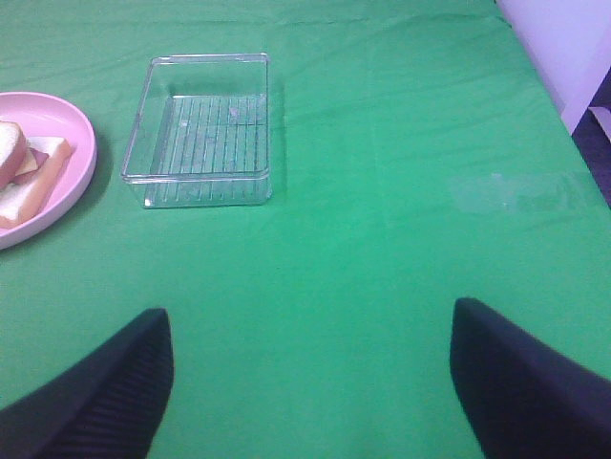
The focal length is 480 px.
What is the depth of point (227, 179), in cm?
44.2
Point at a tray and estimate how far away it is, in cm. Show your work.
Location: (202, 129)
Opposite edges: (132, 132), (269, 129)
Size in pixels = sqrt((269 - 132)^2 + (132 - 129)^2) = 137 px
Physical size ≈ 14.5 cm
Distance = focal length * physical size / size in pixels = 480 * 14.5 / 137 = 50.8 cm
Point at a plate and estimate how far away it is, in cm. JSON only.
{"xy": [72, 143], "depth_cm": 50.6}
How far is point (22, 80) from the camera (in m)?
0.59
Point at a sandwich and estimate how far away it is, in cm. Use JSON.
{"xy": [24, 176], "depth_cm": 44.5}
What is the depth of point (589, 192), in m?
0.47
